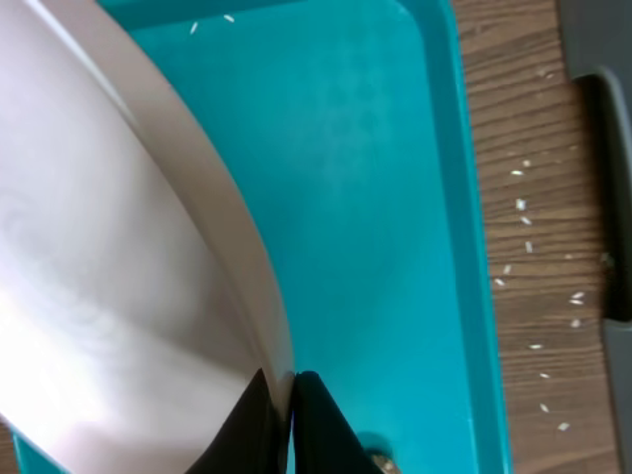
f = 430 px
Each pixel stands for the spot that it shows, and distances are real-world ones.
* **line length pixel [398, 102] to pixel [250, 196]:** 10.6 centimeters
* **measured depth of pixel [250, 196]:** 26.1 centimeters
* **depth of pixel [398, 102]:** 26.3 centimeters
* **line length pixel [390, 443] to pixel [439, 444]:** 3.2 centimeters
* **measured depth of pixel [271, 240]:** 26.4 centimeters
